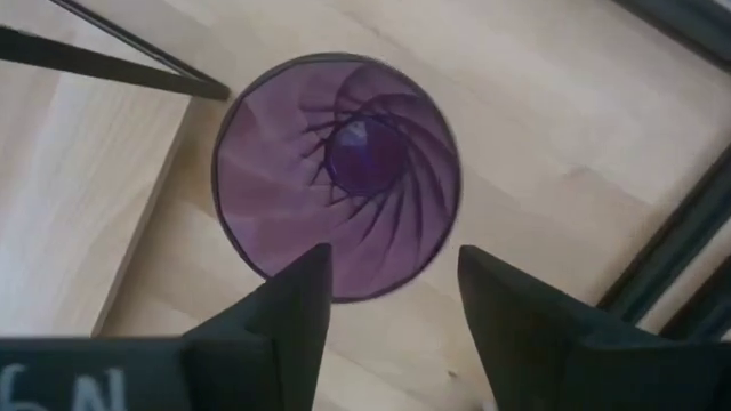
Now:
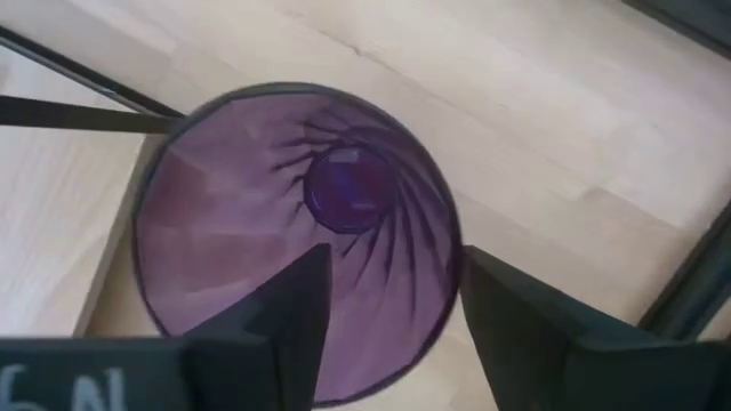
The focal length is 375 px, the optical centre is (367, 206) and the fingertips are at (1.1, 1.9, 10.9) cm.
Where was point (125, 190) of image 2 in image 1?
[172, 142]
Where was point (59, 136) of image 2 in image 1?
[115, 92]
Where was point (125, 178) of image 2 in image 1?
[172, 132]
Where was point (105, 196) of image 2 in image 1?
[156, 145]
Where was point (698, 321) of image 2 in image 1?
[647, 299]
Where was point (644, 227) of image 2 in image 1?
[621, 205]
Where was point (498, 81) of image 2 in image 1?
[499, 67]
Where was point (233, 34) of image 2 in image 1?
[267, 11]
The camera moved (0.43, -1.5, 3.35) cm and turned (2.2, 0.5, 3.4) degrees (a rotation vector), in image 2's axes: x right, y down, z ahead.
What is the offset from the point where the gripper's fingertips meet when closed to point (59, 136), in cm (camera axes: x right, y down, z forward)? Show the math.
In image 1: (115, 92)
Lens distortion: small
Corrected for the turn = (115, 92) rotated by (-2.2, -0.5, -3.4) degrees = (107, 122)
Shift in x = 107 - 59 = 48 px
Pixels from centre = 107 - 367 = -260 px
Depth = (focal length · move right - pixels from centre · move ahead) / shift = (375 · 0.43 - (-260) · 3.35) / 48 = (161.25 - (-871)) / 48 = 1032.25 / 48 = 21.5 cm
Right of the camera ≈ -17.9 cm
Down from the camera ≈ -4.1 cm
From the fingertips = (right, down, depth) - fingertips = (-17.9, -4.1, 21.5) - (1.1, 1.9, 10.9) = (-19.0, -6.0, 10.6) cm
Between the fingers? no
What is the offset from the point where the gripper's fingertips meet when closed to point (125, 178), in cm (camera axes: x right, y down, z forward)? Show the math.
In image 1: (172, 132)
Lens distortion: small
Corrected for the turn = (172, 132) rotated by (-2.2, -0.5, -3.4) degrees = (165, 158)
Shift in x = 165 - 125 = 40 px
Pixels from centre = 165 - 367 = -202 px
Depth = (focal length · move right - pixels from centre · move ahead) / shift = (375 · 0.43 - (-202) · 3.35) / 40 = (161.25 - (-676.7)) / 40 = 837.95 / 40 = 20.9 cm
Right of the camera ≈ -13.7 cm
Down from the camera ≈ -1.6 cm
From the fingertips = (right, down, depth) - fingertips = (-13.7, -1.6, 20.9) - (1.1, 1.9, 10.9) = (-14.8, -3.5, 10.0) cm
Between the fingers? no
